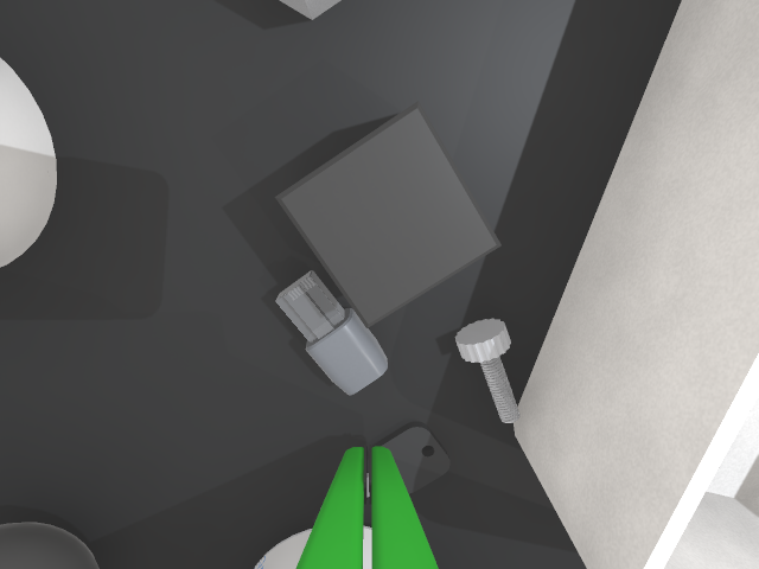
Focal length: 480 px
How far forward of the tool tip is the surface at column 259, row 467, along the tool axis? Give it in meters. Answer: 0.009 meters
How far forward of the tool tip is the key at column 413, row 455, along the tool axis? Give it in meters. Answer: 0.007 meters
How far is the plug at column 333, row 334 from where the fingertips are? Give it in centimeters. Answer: 4.0 centimeters
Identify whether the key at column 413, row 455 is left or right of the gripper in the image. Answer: right
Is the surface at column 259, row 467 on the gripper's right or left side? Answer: left
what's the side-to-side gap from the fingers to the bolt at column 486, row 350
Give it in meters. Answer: right by 0.032 meters
